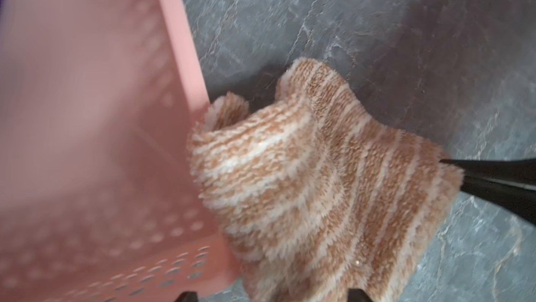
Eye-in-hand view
[request] Is the straight-line distance between the gripper's fingertips and the fabric at pixel x=330, y=192 at most 8.6 cm?
[reply] Yes
[request] So in this frame, is the pink perforated basket at pixel x=68, y=231 off to the left or the right of the gripper?
[reply] Left
